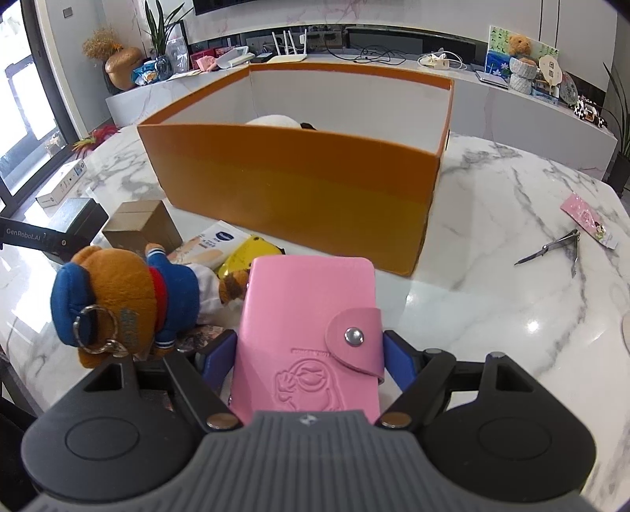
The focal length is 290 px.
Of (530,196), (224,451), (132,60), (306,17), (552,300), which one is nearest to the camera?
(224,451)

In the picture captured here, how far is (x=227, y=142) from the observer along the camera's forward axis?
0.698 feet

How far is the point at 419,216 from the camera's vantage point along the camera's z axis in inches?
7.35

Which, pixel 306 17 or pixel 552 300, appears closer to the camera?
pixel 552 300

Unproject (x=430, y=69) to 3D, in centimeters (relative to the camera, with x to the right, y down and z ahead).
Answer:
(55.7, -89.6, 105.0)

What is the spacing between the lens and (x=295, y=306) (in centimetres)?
13.7

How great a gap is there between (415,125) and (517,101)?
1.14 metres

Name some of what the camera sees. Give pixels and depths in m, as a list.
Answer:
- pink leather snap-button card wallet [311,315]: 0.134 m

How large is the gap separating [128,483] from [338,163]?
0.19m

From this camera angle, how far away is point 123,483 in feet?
0.11

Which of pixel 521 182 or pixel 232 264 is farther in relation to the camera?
pixel 521 182

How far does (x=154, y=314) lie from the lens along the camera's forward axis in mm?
162

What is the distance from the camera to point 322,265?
0.15 meters

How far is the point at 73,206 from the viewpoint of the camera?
233mm

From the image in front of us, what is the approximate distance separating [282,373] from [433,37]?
5.462 feet

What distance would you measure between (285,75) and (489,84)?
1191mm

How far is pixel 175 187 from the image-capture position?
0.30 meters

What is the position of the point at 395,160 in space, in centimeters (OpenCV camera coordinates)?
(5.2, -6.3, 16.5)
